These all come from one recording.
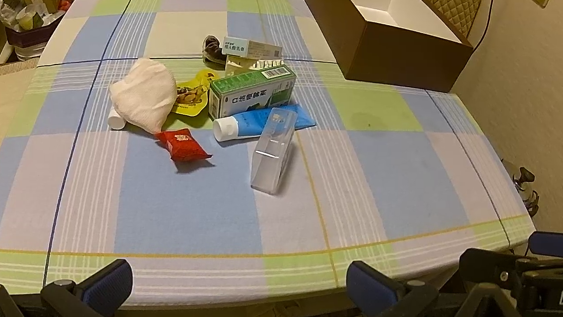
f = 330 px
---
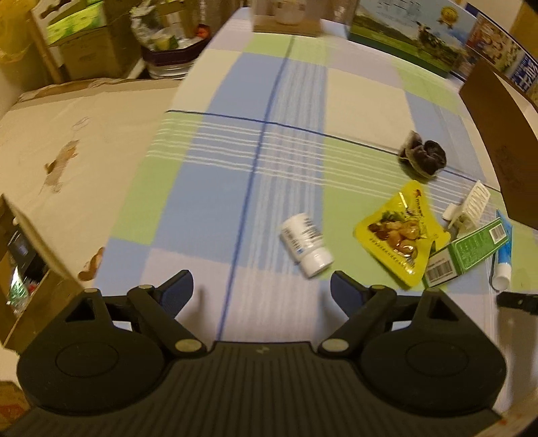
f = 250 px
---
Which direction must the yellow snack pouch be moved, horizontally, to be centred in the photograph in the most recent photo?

left

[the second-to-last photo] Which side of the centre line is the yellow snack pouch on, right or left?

left

